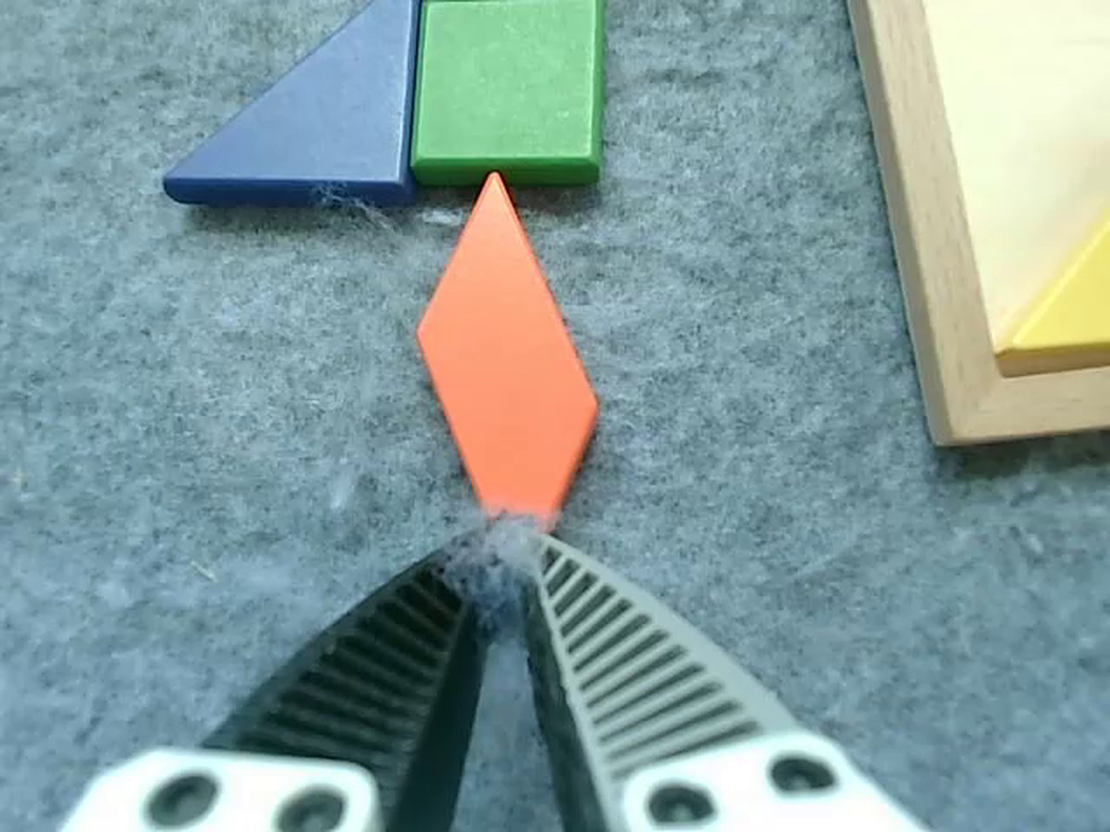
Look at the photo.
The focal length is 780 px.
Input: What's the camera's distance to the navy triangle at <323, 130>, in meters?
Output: The camera is 0.144m from the navy triangle at <323, 130>.
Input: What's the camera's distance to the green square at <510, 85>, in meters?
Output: The camera is 0.142m from the green square at <510, 85>.
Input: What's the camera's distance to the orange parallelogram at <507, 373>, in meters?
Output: The camera is 0.133m from the orange parallelogram at <507, 373>.
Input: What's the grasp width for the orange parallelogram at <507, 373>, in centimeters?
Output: Something like 2.5cm.
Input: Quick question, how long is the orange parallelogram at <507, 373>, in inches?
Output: around 1.9in
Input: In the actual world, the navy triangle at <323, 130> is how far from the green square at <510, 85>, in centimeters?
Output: Just about 3.5cm.
